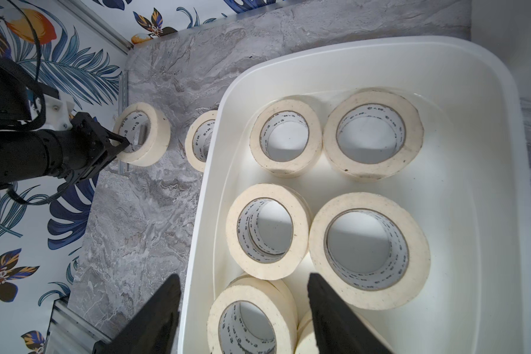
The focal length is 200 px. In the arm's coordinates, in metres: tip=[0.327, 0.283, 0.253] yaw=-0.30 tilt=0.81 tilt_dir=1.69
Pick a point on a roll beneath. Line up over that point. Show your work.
Roll beneath: at (382, 289)
Where the gripper would land: (301, 252)
Gap right in the picture ≈ 0.082 m
Gap up in the picture ≈ -0.030 m
Picture right, in the arm's axes = (cos(yaw), sin(yaw)) = (cos(-0.30), sin(-0.30)) = (0.955, -0.296)
Picture up, in the arm's axes = (-sin(yaw), cos(yaw)) = (0.296, 0.955)
Move = gap right × picture right + gap up × picture up = 0.082 × (0.955, -0.296) + (-0.030) × (0.296, 0.955) = (0.069, -0.053) m
Target = tip + move = (0.327, 0.283) + (0.069, -0.053) = (0.396, 0.230) m
Length of the move = √(0.069² + (-0.053)²) = 0.087 m
Lined up already (within 0.02 m)? 0.087 ≥ 0.02, so no
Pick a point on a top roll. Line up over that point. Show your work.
Top roll: at (366, 103)
Where the gripper would land: (301, 252)
Gap right in the picture ≈ 0.098 m
Gap up in the picture ≈ 0.190 m
Picture right, in the arm's axes = (cos(yaw), sin(yaw)) = (cos(-0.30), sin(-0.30)) = (0.955, -0.296)
Picture up, in the arm's axes = (-sin(yaw), cos(yaw)) = (0.296, 0.955)
Move = gap right × picture right + gap up × picture up = 0.098 × (0.955, -0.296) + 0.190 × (0.296, 0.955) = (0.150, 0.152) m
Target = tip + move = (0.327, 0.283) + (0.150, 0.152) = (0.477, 0.435) m
Length of the move = √(0.150² + 0.152²) = 0.214 m
Lined up already (within 0.02 m)? 0.214 ≥ 0.02, so no
